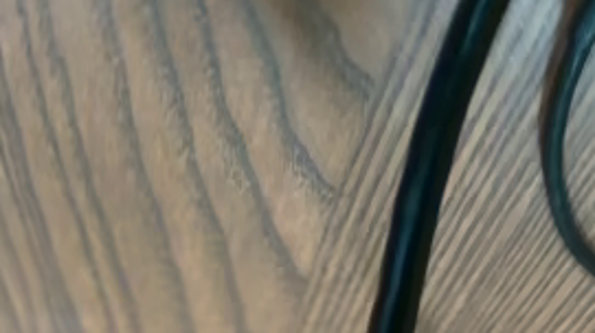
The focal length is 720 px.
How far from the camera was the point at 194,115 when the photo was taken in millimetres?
151

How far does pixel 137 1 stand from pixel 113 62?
1.6cm

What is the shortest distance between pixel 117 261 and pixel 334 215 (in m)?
0.06

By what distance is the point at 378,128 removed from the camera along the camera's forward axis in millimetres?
147

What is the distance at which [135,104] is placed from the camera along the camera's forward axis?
152 mm

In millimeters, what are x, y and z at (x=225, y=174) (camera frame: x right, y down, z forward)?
(-16, 2, 161)

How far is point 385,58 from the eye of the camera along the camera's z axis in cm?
13.6

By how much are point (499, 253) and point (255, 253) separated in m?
0.06

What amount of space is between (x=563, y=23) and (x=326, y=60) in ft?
0.15

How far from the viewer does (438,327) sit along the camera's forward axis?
0.19 m

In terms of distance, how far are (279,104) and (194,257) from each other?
0.06 m

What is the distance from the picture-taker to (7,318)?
0.687ft

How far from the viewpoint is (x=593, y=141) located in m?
0.14

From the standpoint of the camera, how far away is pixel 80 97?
5.99 inches

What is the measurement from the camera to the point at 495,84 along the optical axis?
136 millimetres

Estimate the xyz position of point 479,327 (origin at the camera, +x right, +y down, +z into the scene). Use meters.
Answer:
(0.049, 0.043, 0.187)

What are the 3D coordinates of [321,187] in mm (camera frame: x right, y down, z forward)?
(6, 5, 160)
